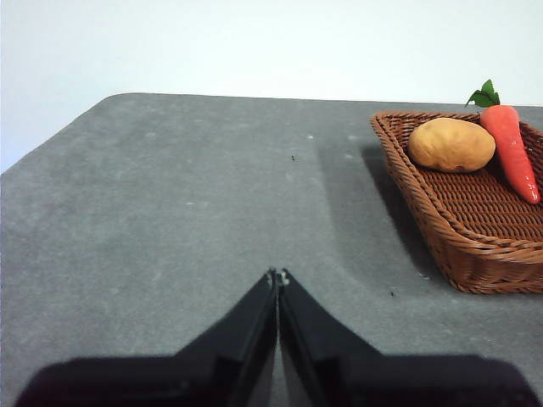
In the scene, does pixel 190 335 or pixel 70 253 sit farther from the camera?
pixel 70 253

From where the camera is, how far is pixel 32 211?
366 mm

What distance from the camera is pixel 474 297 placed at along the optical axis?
297 mm

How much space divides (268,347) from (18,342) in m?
0.215

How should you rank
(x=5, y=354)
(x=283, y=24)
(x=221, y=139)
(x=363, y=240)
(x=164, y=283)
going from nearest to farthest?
(x=5, y=354) → (x=164, y=283) → (x=363, y=240) → (x=221, y=139) → (x=283, y=24)

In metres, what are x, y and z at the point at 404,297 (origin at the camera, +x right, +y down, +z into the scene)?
(0.096, 0.071, 0.294)

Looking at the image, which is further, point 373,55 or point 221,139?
point 373,55

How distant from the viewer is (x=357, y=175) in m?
0.465

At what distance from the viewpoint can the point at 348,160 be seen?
0.500 m

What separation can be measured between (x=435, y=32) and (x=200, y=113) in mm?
431

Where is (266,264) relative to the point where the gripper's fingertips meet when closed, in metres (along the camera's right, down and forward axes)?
(-0.009, 0.023, 0.186)

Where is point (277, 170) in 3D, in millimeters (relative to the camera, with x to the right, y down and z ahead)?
(-1, -41, 467)

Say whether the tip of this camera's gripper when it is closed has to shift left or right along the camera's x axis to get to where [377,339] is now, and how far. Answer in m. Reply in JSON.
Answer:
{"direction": "right", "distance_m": 0.067}

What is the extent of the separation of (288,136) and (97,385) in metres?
0.526

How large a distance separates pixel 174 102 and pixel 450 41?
49.9 centimetres

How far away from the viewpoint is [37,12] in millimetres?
646

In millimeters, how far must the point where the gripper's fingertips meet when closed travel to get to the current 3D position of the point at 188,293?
172

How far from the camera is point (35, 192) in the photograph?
1.296 feet

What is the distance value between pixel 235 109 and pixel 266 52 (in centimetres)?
12.2

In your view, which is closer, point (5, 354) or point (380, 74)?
point (5, 354)

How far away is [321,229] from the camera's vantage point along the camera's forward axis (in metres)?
0.366

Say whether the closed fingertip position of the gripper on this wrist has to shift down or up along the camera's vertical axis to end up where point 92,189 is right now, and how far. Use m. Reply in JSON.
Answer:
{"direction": "up", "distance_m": 0.042}

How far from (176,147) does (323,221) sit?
0.239 meters

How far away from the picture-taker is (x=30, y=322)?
0.257 m

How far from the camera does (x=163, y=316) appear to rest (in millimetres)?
267

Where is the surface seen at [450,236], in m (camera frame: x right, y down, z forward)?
(0.118, 0.022, 0.264)

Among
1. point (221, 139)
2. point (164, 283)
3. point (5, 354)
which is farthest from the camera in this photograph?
point (221, 139)
